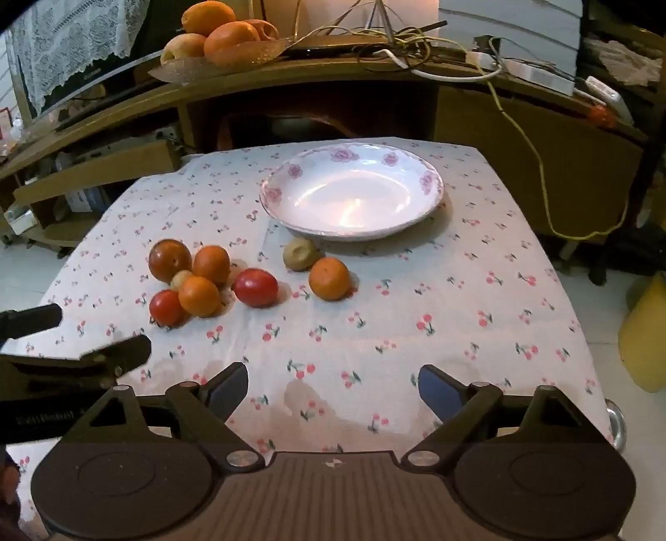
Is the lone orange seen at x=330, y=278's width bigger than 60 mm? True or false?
False

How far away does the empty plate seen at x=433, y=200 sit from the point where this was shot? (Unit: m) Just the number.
0.264

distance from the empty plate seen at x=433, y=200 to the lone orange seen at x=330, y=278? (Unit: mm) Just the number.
126

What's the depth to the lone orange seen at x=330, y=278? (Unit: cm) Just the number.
22.5

